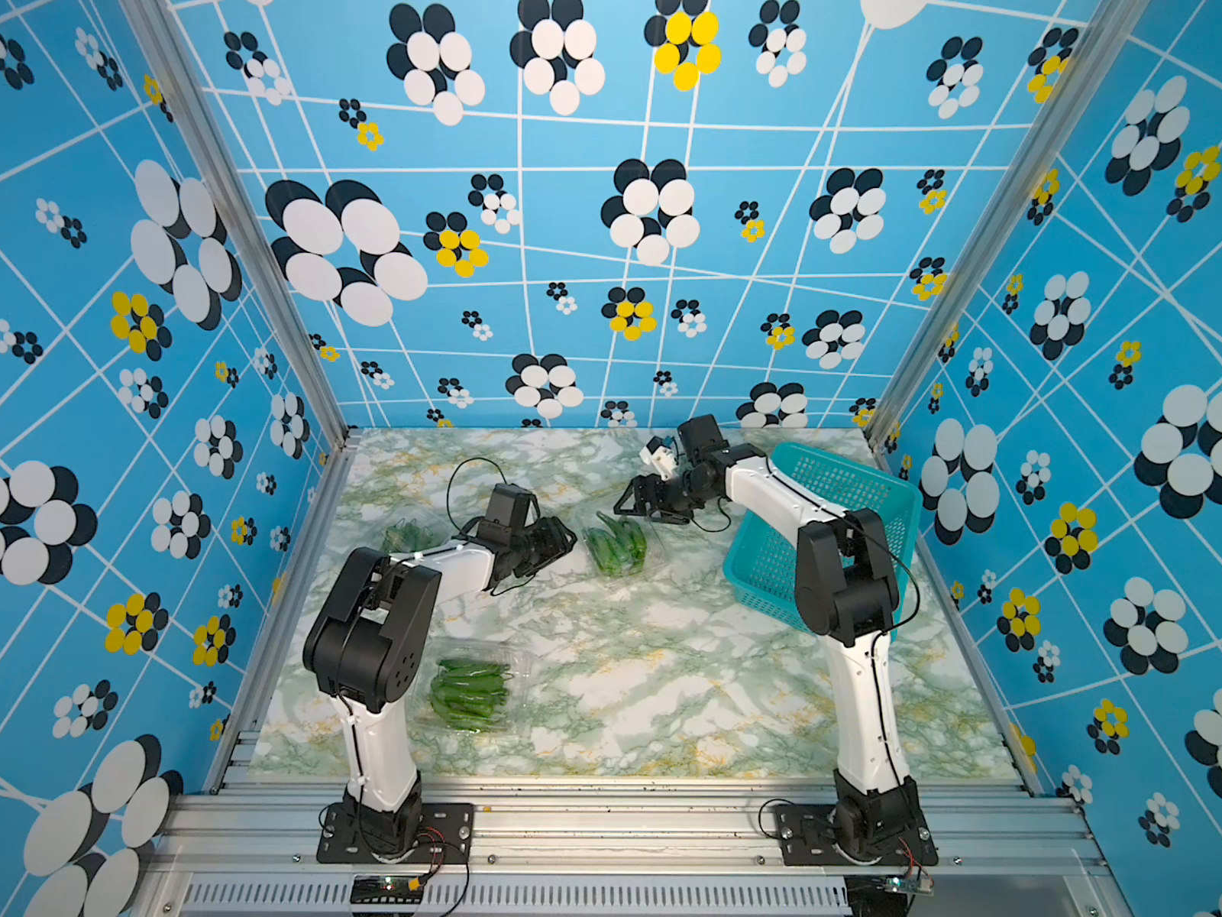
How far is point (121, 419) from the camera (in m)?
0.692
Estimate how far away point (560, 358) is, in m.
1.123
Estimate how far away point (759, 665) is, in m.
0.903
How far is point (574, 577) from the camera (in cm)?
100.7
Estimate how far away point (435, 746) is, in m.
0.827
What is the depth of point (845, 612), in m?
0.606
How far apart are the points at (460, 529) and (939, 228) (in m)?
0.901
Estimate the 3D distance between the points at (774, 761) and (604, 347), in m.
0.769
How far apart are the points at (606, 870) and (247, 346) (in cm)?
95.6
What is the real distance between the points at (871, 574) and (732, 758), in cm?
37.1
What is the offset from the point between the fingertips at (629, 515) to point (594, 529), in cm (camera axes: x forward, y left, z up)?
2.3, 6.2, -2.7
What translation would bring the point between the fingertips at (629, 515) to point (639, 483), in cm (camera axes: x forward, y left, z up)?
-8.2, -0.8, 5.8
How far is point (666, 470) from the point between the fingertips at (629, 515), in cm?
11.2
